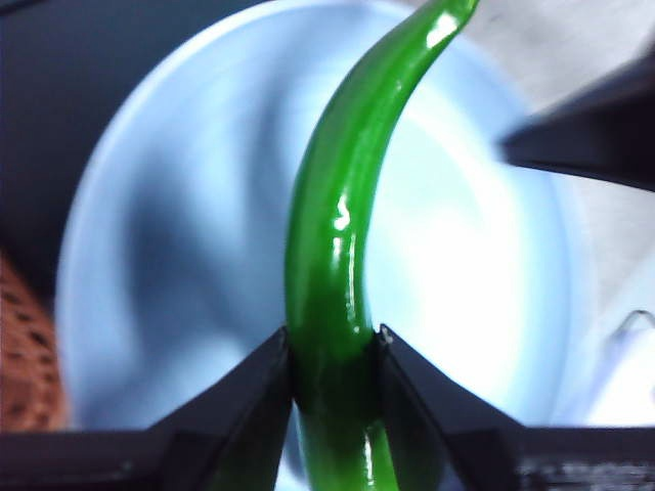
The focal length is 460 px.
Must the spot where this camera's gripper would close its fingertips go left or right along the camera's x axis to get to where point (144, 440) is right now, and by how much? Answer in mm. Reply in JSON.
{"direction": "left", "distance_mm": 23}

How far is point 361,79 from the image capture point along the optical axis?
5.14 inches

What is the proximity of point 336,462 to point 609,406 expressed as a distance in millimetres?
342

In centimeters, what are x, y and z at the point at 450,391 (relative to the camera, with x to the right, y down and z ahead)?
(2.3, 2.9, 9.2)

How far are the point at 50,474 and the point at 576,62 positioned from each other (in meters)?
0.51

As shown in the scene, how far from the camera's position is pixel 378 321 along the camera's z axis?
0.22 m

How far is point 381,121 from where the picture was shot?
127 mm

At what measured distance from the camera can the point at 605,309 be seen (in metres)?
0.39

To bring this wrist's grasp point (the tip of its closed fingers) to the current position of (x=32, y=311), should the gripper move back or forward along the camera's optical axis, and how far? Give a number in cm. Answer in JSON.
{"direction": "forward", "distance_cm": 5.3}

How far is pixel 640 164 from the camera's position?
13.6 centimetres

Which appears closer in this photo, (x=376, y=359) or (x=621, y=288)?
(x=376, y=359)

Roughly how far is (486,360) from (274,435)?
0.19 m

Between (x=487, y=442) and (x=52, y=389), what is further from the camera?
(x=52, y=389)

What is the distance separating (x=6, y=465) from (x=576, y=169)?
16.0 centimetres

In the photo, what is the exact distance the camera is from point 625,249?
415 mm

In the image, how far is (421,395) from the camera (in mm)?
90

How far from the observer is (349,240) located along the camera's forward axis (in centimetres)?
12.0

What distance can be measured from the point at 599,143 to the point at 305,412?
0.12 meters

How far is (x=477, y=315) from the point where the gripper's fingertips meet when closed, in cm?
14.6

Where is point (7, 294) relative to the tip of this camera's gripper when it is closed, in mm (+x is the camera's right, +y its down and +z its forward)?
(-130, -8, 52)

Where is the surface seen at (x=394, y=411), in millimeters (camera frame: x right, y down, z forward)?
(14, 38, 107)

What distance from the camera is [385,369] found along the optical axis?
4.43 inches

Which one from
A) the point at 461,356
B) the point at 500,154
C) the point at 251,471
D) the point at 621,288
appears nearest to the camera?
the point at 251,471

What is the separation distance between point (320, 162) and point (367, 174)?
0.51 inches

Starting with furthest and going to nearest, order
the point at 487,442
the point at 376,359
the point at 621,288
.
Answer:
the point at 621,288 > the point at 376,359 > the point at 487,442

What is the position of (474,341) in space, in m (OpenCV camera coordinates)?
(0.075, 0.051, 0.252)

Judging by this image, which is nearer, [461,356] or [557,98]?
[461,356]
